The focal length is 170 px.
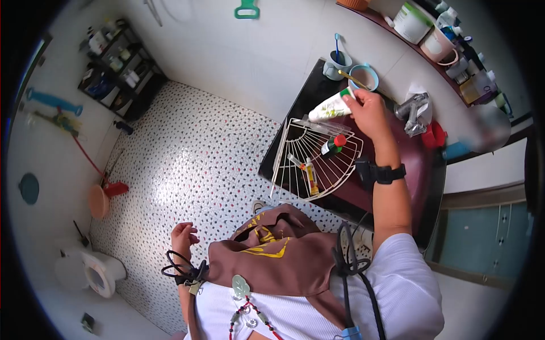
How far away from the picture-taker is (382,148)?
0.878 ft

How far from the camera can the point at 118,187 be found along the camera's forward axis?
3.744ft

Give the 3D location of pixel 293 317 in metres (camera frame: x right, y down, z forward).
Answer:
(0.021, 0.155, 0.135)

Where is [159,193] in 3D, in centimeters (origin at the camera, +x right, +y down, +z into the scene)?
(-91.8, 17.8, 118.9)

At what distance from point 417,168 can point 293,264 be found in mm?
696

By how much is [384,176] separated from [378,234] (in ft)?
0.41

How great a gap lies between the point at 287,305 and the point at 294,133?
0.44 metres

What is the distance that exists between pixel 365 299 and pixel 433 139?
67.8cm

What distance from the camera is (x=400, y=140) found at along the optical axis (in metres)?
0.57

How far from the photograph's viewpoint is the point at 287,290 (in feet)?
0.56

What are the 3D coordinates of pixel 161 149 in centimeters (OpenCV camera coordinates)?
(-93.6, -18.6, 124.2)

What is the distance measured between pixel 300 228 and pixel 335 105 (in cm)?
30.9

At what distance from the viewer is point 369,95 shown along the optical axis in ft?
0.86

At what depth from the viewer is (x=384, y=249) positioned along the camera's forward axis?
0.720 feet

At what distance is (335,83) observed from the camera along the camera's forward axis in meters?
0.57

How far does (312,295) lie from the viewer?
153mm

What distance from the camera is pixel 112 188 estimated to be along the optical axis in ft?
3.72

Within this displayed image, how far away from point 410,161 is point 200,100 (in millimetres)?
1535

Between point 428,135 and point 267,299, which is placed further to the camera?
point 428,135
